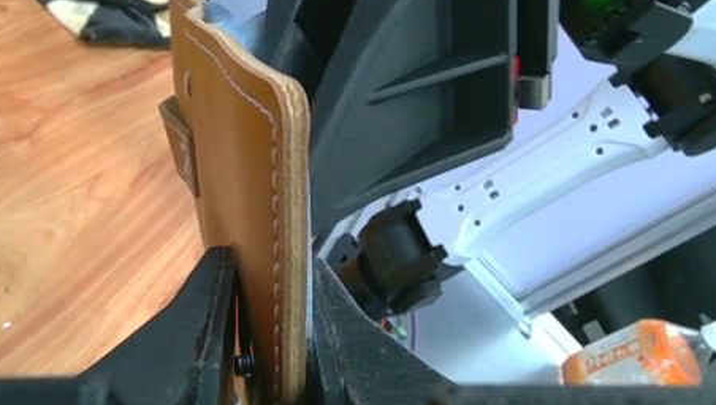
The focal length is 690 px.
Tell me the distance between the spot at (629, 173) and the spot at (468, 43). Report lengths in cm. Round it. Just the number.
=> 74
Tell me the distance between the spot at (281, 10) and the spot at (73, 190). Report lengths in cm. Round it. Just the number.
=> 44
Tell me the distance between the spot at (140, 165) and the spot at (621, 277). Report lengths in cm. Round it. Just the number.
=> 227
Can you tell me whether the spot at (621, 277) or the spot at (346, 201) is closer to the camera?
=> spot at (346, 201)
Order the spot at (629, 173) and the spot at (140, 165) by distance to the camera: which is closest?
=> spot at (140, 165)
Assess if the spot at (73, 190) is at a larger distance from the camera than the spot at (281, 10). Answer yes or no.
=> yes
